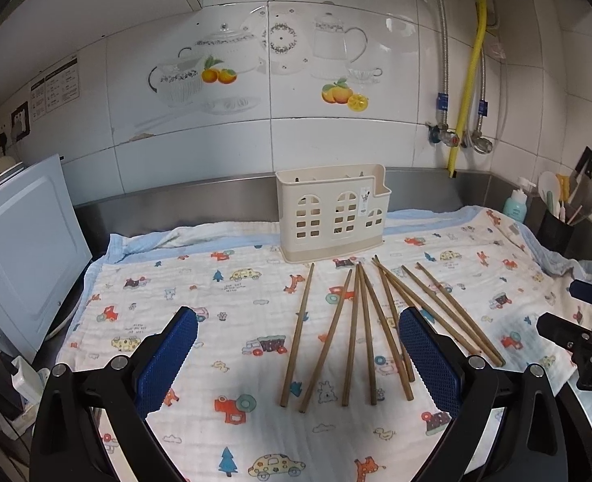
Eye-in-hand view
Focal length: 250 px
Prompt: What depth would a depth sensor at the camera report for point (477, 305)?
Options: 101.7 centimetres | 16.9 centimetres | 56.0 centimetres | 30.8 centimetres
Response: 30.8 centimetres

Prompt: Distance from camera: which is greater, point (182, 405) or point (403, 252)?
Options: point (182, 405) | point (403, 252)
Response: point (403, 252)

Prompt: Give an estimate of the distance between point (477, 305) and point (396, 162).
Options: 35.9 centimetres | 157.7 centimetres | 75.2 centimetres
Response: 35.9 centimetres

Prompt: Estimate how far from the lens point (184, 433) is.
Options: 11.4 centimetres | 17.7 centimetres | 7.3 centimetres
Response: 17.7 centimetres

